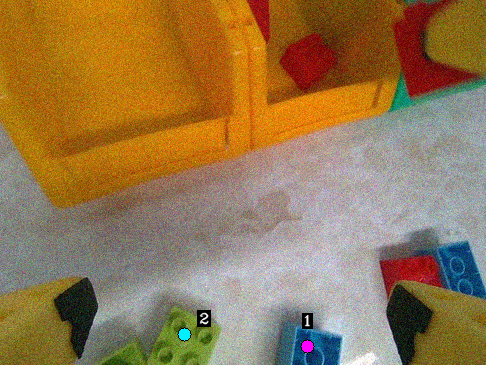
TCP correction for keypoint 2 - Left 1.2 inches and down 3.0 inches
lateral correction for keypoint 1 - Right
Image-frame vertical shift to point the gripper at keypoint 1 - Down
